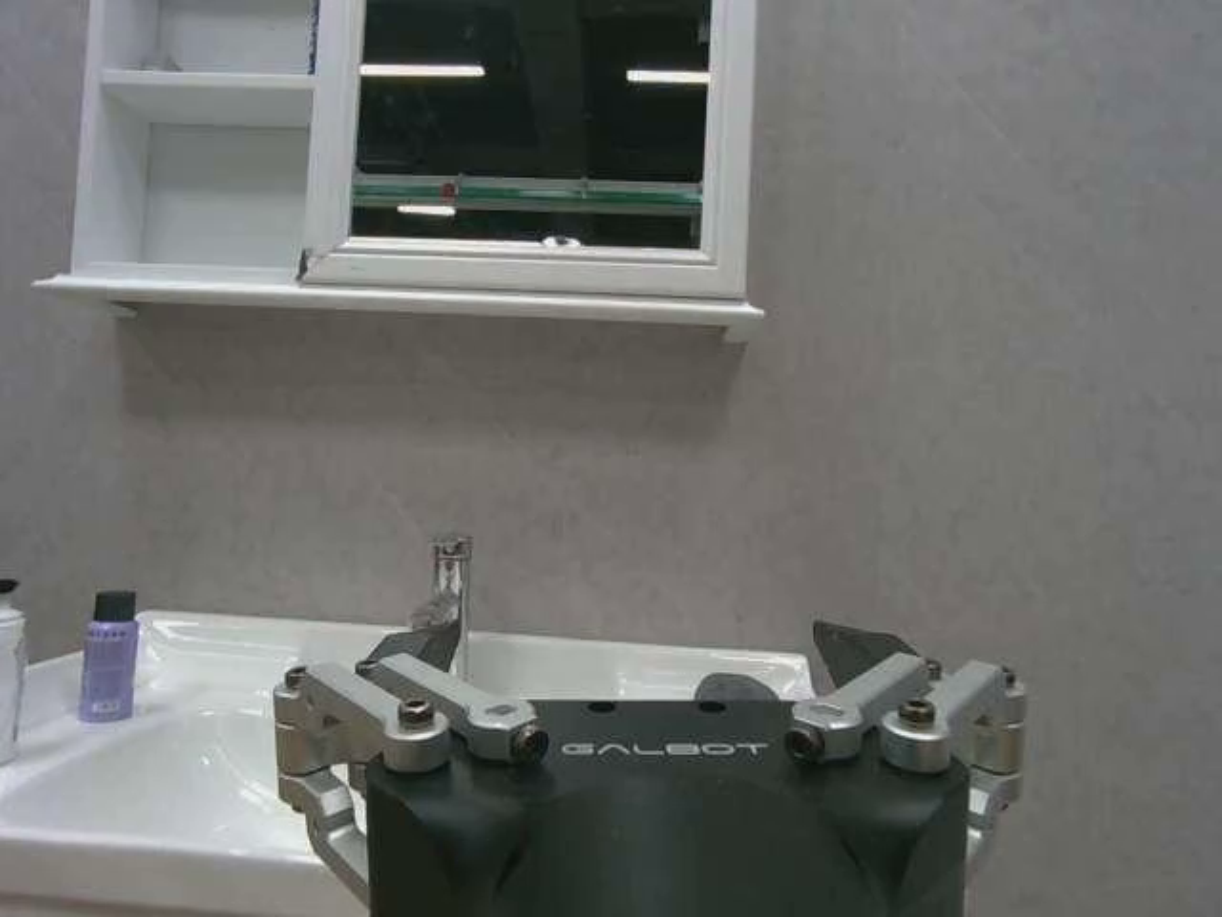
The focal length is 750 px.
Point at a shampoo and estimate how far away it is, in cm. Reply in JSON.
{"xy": [111, 658], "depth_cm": 70.7}
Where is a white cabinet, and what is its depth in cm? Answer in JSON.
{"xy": [210, 184], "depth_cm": 92.3}
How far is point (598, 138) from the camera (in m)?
0.817
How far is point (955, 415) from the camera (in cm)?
86.3
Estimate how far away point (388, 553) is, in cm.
90.1
